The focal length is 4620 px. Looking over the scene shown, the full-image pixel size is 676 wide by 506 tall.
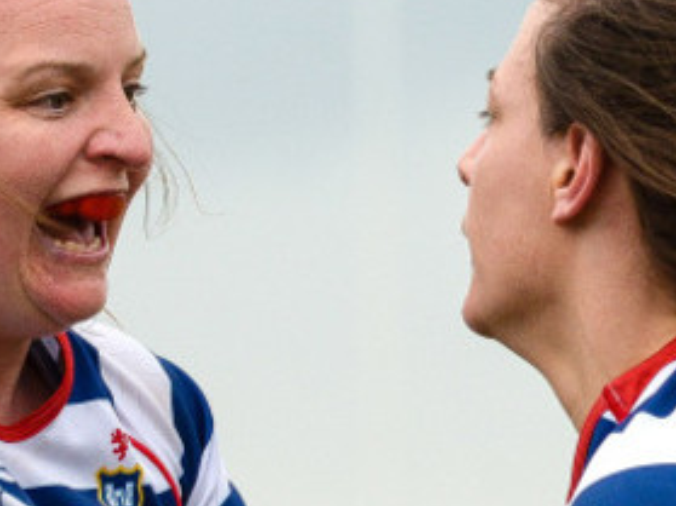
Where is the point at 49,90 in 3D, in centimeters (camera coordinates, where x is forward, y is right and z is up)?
(696, -43, 24)

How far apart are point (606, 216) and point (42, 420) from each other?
1130 millimetres

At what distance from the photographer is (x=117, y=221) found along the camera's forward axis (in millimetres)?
7185

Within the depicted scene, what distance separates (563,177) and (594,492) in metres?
0.93

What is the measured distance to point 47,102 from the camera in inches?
275

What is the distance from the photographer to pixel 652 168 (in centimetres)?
609

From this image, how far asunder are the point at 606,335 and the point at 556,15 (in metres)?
0.58

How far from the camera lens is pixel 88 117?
22.9 ft

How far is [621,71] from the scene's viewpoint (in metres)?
6.29

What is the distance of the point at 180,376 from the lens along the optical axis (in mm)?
7812

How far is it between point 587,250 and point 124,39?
3.65ft

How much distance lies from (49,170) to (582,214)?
0.96 m

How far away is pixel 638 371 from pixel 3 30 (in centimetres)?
139

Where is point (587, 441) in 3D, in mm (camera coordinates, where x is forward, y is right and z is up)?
(6088, 329, -249)

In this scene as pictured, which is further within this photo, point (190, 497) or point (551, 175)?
point (190, 497)

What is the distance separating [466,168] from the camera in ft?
22.2

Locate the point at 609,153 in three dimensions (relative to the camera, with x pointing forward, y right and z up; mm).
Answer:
(6245, 367, 134)

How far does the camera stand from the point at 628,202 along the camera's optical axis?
6249 millimetres

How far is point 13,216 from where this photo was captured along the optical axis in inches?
272

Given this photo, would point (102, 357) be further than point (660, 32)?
Yes

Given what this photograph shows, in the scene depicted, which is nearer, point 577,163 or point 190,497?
point 577,163
